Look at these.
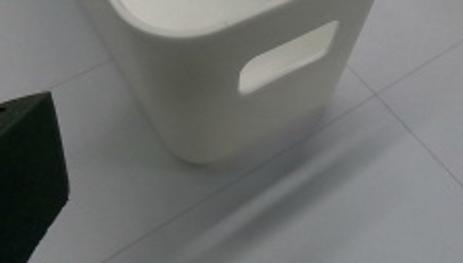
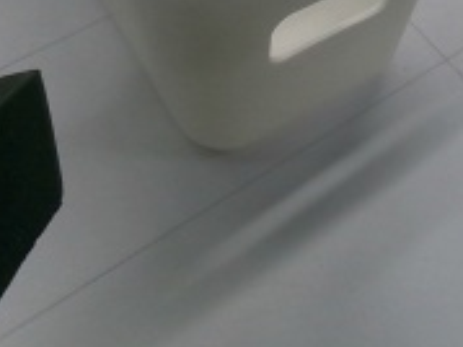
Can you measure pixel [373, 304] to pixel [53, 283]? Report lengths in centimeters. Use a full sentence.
The distance separating pixel [373, 304] and pixel [53, 283] is roughly 10.2 cm.
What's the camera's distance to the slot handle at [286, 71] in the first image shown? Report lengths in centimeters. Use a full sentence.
The image puts the slot handle at [286, 71] in the first image shown at a depth of 16.3 cm.
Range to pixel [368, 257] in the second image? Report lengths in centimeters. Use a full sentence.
Looking through the camera, pixel [368, 257] in the second image is about 18.3 cm away.
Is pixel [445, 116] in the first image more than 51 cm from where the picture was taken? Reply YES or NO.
NO
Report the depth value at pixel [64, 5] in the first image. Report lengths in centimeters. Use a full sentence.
Pixel [64, 5] in the first image appears at a camera distance of 25.5 cm.
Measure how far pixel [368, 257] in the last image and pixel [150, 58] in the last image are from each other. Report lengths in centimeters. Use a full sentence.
The real-world distance between pixel [368, 257] in the last image and pixel [150, 58] in the last image is approximately 9.3 cm.
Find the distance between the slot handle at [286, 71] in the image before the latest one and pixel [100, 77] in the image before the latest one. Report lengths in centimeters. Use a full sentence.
The real-world distance between the slot handle at [286, 71] in the image before the latest one and pixel [100, 77] in the image before the latest one is approximately 10.9 cm.
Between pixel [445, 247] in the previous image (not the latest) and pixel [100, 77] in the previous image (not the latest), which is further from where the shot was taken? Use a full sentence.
Measured from the camera, the farther of pixel [100, 77] in the previous image (not the latest) and pixel [445, 247] in the previous image (not the latest) is pixel [100, 77] in the previous image (not the latest).
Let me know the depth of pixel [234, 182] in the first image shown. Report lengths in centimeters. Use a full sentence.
Looking through the camera, pixel [234, 182] in the first image shown is about 20.0 cm away.
